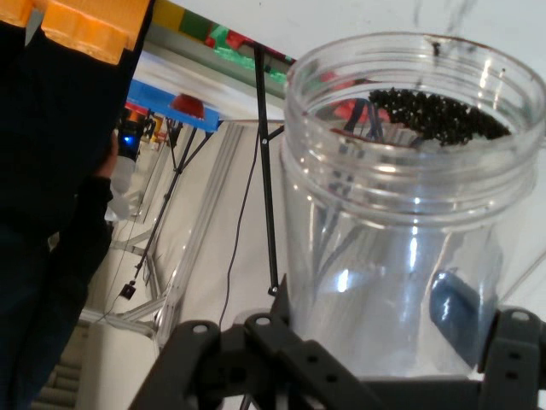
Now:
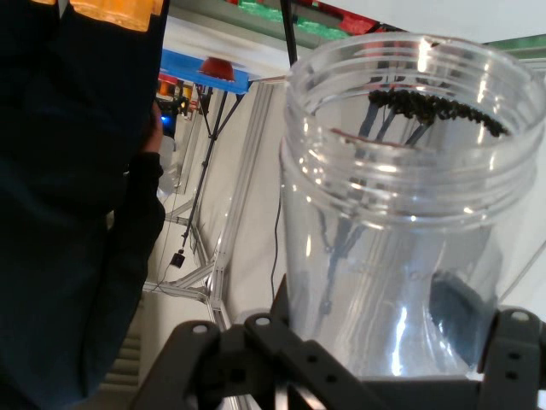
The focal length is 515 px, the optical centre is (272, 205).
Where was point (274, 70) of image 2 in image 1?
[244, 113]
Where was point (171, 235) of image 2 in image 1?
[124, 265]
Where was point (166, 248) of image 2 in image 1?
[117, 279]
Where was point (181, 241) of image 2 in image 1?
[134, 272]
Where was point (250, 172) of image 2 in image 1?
[212, 209]
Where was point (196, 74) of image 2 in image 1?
[167, 108]
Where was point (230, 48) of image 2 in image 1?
[203, 88]
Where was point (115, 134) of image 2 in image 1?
[73, 162]
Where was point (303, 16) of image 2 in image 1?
[276, 68]
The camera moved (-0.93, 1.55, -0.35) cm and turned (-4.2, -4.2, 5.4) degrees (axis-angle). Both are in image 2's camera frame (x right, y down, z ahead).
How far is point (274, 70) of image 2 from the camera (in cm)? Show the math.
Match in image 1: (244, 113)
Lens distortion: small
Without the rotation = (244, 113) rotated by (4.2, 4.2, -5.4) degrees = (271, 75)
Parallax in y = 75 - 70 = 5 px, too small to triangulate
Estimated depth: about 185.6 cm
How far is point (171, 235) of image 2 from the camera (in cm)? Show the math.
Match in image 1: (124, 265)
Lens distortion: small
Without the rotation = (124, 265) rotated by (4.2, 4.2, -5.4) degrees = (169, 238)
Parallax in y = 238 - 235 = 3 px, too small to triangulate
Estimated depth: about 528.3 cm
